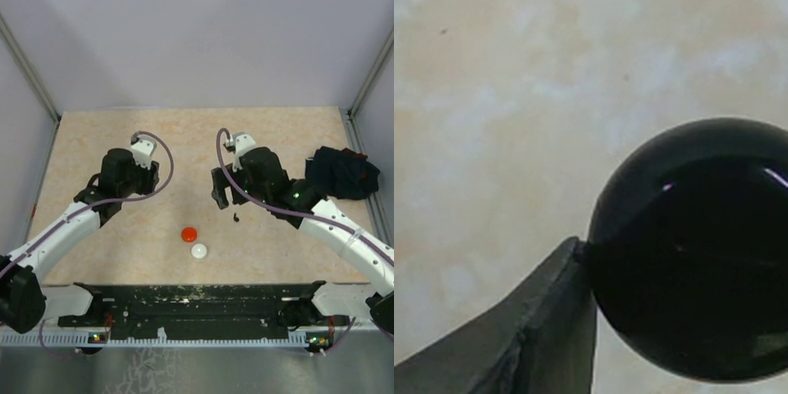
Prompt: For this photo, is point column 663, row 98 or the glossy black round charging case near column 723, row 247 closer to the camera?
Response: the glossy black round charging case near column 723, row 247

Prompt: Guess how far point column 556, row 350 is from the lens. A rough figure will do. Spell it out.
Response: one hundred twelve millimetres

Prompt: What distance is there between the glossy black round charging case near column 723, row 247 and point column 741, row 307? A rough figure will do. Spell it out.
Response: eleven millimetres

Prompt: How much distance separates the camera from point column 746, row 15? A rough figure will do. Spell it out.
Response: three hundred fourteen millimetres

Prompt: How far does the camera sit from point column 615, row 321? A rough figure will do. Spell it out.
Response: one hundred thirty-eight millimetres

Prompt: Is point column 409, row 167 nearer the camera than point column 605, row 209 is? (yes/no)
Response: no

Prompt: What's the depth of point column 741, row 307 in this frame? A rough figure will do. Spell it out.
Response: one hundred twenty-nine millimetres

